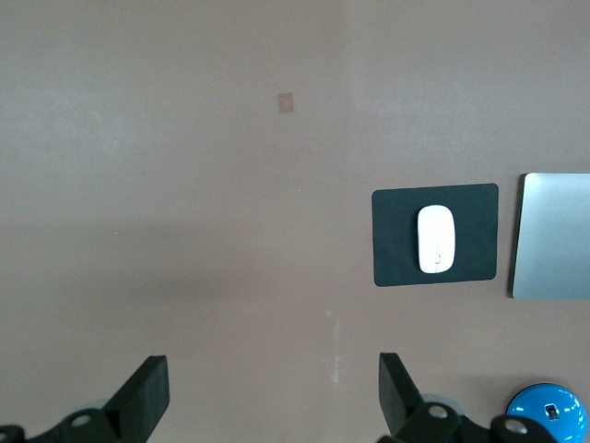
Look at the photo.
* **grip width for the white mouse:** 58mm.
* **measured depth of the white mouse:** 568mm.
* **approx. length of the white mouse:** 109mm.
